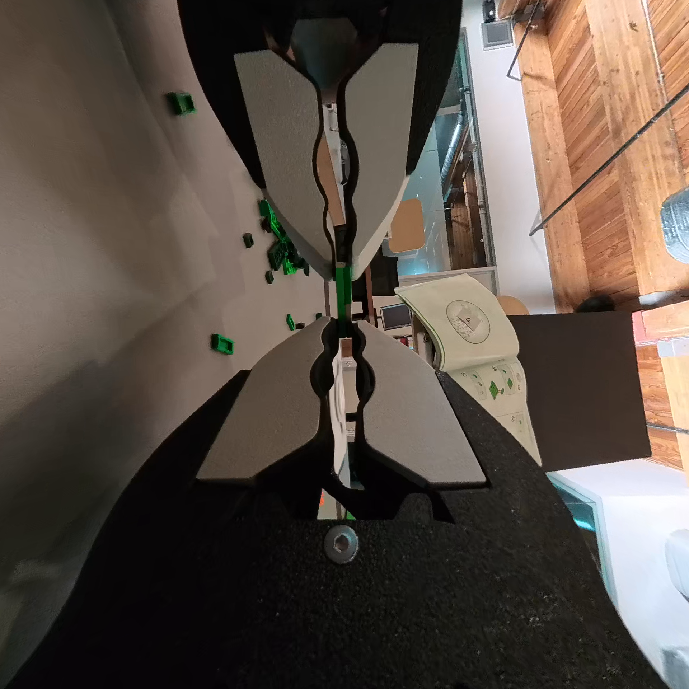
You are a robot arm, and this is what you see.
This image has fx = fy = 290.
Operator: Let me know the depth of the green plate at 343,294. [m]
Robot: Somewhere near 0.129 m.
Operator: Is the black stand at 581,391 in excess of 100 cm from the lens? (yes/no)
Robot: no
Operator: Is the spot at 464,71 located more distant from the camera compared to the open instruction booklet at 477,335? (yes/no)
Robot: yes
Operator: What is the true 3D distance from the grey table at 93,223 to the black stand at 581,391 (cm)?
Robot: Straight line: 70.4 cm.
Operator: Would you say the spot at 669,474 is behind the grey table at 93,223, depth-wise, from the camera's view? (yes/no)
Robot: yes
